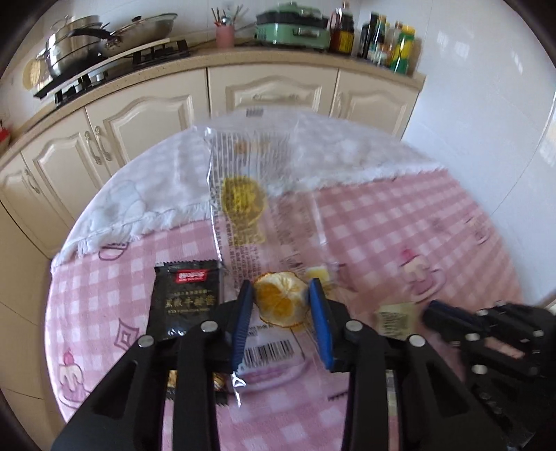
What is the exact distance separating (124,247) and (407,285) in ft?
0.78

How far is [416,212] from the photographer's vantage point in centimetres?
19.8

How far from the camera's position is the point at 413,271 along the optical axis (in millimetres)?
155

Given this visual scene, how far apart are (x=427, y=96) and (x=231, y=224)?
94.2cm

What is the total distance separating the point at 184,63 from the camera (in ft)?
1.29

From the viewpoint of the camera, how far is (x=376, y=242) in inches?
6.70

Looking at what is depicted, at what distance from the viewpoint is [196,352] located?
0.06 metres

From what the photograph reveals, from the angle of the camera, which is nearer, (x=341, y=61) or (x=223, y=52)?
(x=223, y=52)

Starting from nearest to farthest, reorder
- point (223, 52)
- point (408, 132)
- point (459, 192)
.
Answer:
1. point (459, 192)
2. point (223, 52)
3. point (408, 132)

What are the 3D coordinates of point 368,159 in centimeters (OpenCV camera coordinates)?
(11.3, -9.3, 24.6)

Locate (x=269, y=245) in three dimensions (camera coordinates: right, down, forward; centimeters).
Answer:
(-0.8, 0.9, 15.2)

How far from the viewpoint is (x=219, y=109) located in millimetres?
546

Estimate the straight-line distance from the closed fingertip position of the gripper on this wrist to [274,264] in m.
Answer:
0.02

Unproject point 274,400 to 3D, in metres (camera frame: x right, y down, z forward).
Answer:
(-0.003, 0.098, 0.096)

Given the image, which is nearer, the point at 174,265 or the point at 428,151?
the point at 174,265

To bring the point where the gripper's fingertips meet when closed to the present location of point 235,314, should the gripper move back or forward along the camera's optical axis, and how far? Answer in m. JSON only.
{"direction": "back", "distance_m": 0.044}

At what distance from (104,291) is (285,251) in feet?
0.49

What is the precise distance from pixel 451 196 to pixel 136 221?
14.95 inches

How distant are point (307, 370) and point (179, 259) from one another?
11.7 centimetres

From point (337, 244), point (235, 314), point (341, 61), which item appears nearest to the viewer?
point (235, 314)

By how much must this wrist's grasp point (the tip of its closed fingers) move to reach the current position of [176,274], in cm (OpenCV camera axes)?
(-7.2, -0.5, 0.3)

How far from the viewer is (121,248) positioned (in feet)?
0.48

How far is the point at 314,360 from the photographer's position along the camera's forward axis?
0.11m

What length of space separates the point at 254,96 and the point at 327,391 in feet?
2.23

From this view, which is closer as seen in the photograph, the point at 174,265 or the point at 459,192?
the point at 174,265

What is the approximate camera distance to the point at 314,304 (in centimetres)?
10.5

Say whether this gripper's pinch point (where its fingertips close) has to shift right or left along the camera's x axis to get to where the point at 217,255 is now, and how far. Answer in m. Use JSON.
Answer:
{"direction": "left", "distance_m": 0.046}
